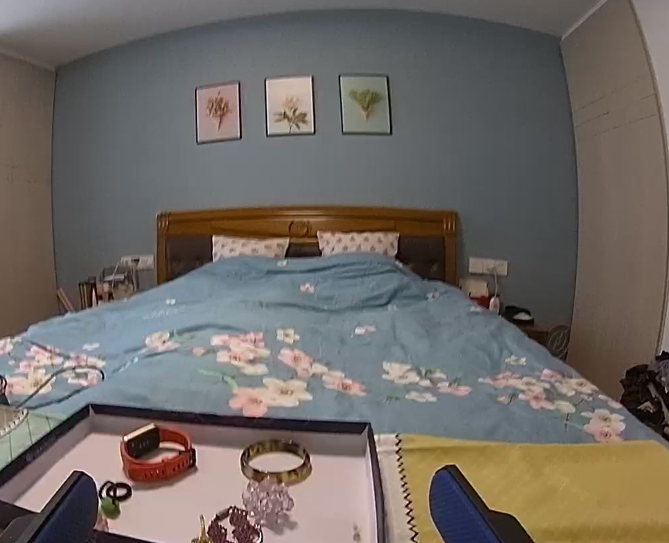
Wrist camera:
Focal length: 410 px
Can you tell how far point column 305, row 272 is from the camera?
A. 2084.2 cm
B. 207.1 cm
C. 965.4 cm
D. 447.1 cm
B. 207.1 cm
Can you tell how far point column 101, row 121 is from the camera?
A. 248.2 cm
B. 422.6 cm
A. 248.2 cm
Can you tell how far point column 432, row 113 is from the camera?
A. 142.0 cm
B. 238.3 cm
B. 238.3 cm
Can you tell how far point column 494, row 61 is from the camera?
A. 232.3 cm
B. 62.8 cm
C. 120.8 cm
A. 232.3 cm
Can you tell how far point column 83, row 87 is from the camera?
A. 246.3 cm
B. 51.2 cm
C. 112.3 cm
A. 246.3 cm
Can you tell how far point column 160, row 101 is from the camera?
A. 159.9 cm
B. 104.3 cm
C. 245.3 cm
C. 245.3 cm
